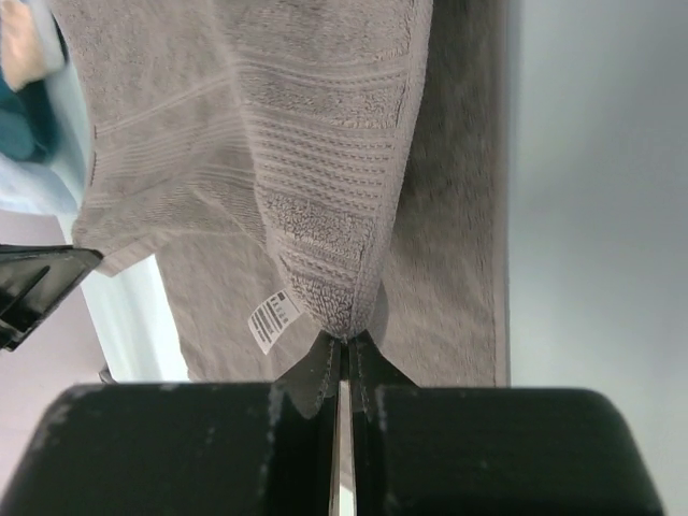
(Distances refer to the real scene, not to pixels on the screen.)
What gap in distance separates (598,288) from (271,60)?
0.17m

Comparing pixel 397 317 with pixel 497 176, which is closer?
pixel 497 176

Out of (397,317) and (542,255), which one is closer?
(542,255)

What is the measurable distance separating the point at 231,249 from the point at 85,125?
0.28m

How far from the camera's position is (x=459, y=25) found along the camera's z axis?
158 millimetres

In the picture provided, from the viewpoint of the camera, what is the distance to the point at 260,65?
0.18 meters

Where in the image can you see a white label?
[273, 319]

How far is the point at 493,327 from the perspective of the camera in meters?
0.20

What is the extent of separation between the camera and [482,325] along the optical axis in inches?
7.99

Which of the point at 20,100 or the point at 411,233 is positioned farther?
the point at 20,100

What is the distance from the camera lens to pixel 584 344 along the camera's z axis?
0.569 ft

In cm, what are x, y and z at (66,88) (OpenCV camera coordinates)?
(-30.8, -21.5, 44.0)

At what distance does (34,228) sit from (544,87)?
31.81 inches

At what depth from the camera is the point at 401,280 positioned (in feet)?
0.75

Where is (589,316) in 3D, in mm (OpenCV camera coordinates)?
(103, 15, 168)

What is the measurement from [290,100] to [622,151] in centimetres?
12.7

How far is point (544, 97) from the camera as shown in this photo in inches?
5.97

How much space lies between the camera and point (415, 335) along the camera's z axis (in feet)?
0.77
